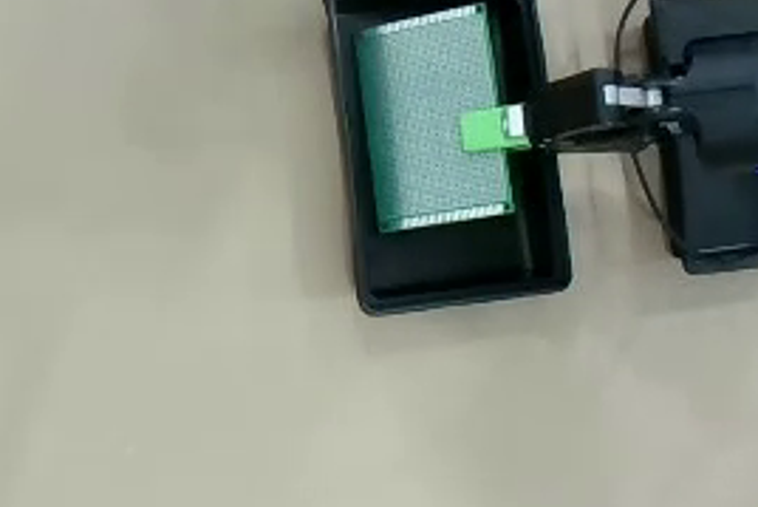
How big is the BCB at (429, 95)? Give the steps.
Real size ≈ 11.9 cm
Edge pixels: (419, 17), (447, 222)
Apparent size = √((447 - 419)² + (222 - 17)²) = 207 px
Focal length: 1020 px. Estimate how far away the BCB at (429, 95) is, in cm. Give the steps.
Distance = focal length · real size / apparent size = 1020 · 11.9 / 207 = 58.6 cm
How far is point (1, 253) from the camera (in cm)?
51.4
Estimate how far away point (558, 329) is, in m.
0.633
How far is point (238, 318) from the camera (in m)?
0.560
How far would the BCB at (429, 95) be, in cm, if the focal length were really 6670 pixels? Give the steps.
Distance = focal length · real size / apparent size = 6670 · 11.9 / 207 = 383.4 cm
